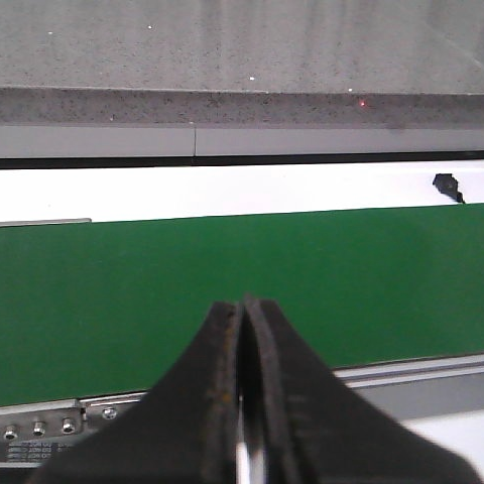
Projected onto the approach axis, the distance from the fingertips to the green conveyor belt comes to 0.19 m.
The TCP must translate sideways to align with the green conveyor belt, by 0.10 m to the left.
